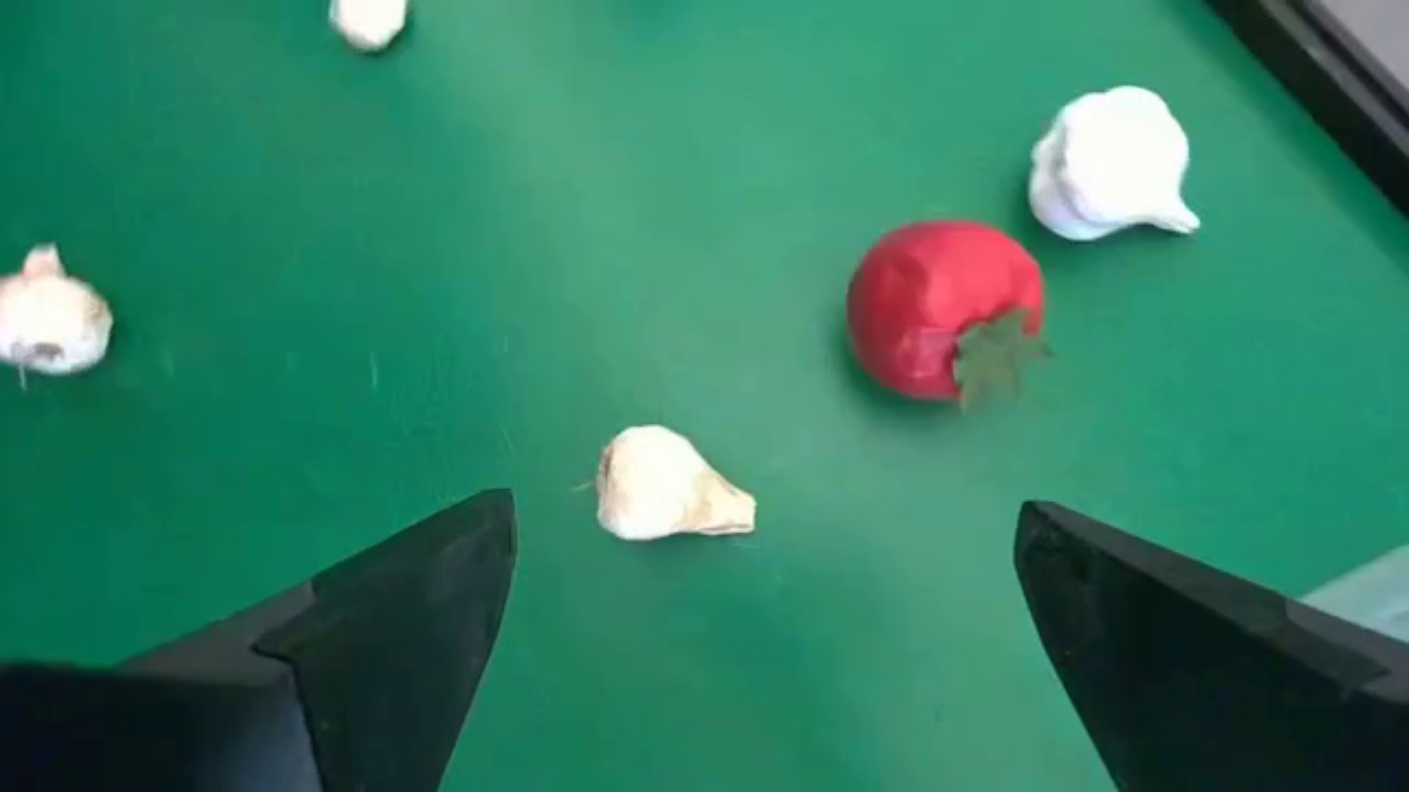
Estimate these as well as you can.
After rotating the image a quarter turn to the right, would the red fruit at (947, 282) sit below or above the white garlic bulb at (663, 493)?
below
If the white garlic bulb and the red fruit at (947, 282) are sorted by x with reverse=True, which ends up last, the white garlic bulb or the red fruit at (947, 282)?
the white garlic bulb
